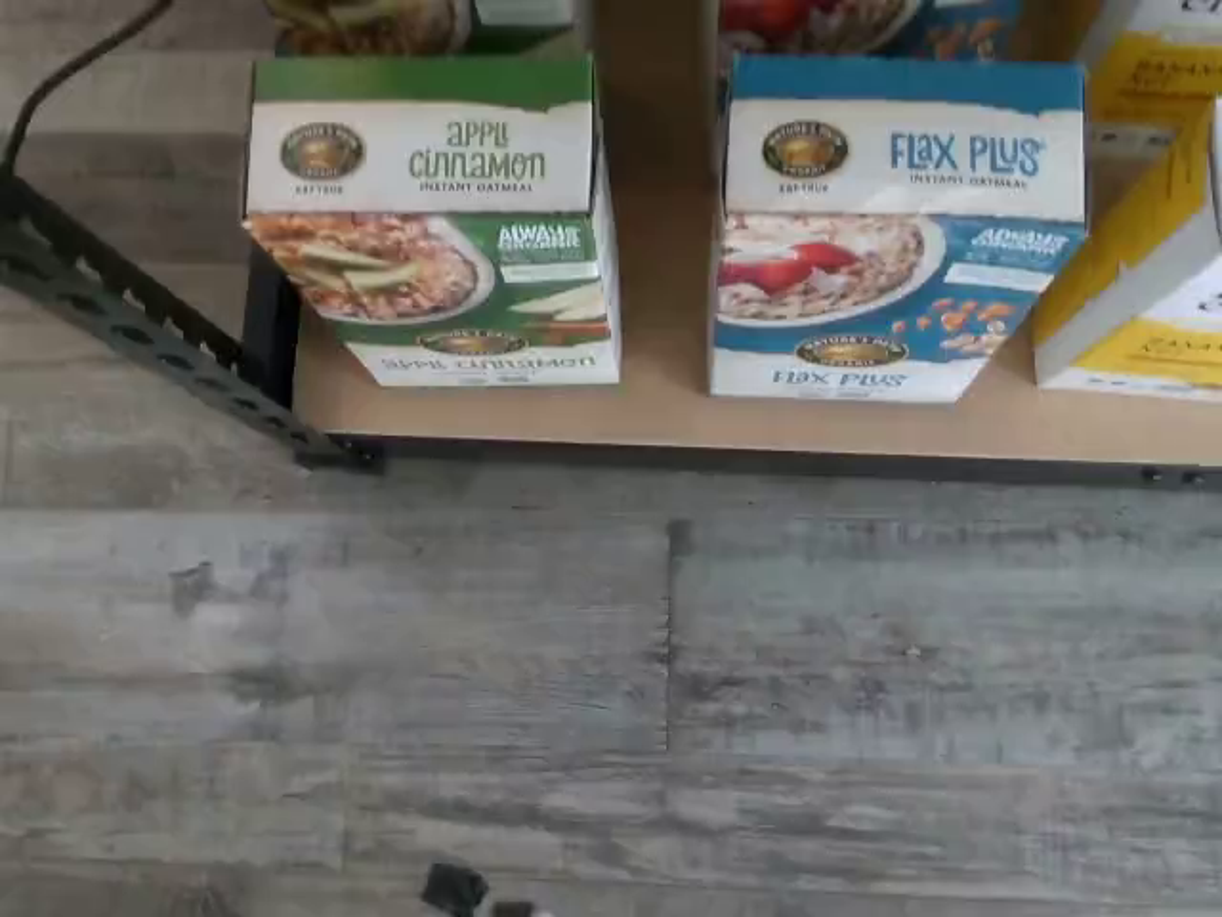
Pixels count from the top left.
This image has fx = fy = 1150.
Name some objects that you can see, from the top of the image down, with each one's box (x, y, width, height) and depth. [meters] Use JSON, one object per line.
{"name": "yellow cereal box", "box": [1079, 0, 143, 160], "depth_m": 0.515}
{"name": "blue oatmeal box", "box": [710, 55, 376, 348], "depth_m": 0.404}
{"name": "green oatmeal box", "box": [244, 55, 377, 331], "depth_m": 0.404}
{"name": "yellow cereal box", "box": [1033, 99, 189, 302], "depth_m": 0.470}

